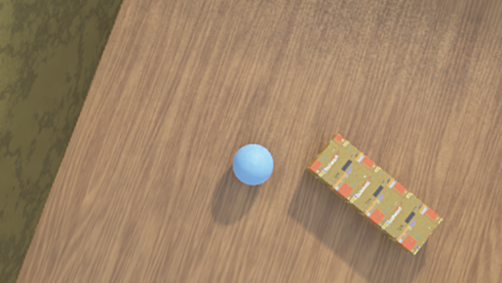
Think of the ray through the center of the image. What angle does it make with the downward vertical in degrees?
4°.
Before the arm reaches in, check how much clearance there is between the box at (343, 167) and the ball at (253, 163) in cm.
4.9 cm.
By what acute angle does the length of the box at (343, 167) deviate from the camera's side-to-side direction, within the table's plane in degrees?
40°.
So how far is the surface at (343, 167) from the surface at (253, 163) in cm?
12.3 cm.
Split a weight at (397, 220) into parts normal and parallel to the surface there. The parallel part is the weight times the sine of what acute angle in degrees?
0°.
